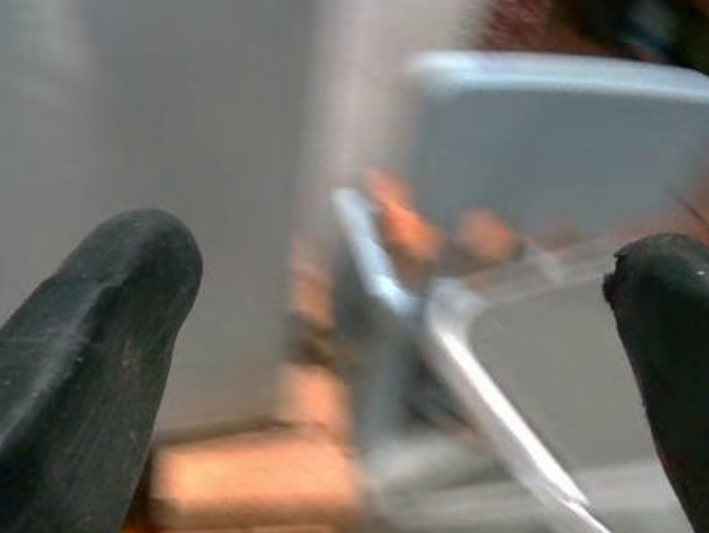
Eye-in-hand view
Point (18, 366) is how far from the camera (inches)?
2.5
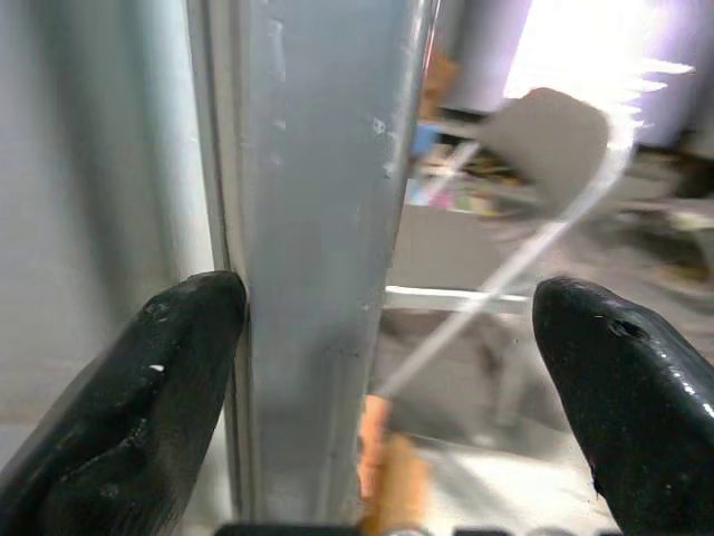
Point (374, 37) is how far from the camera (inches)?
3.0
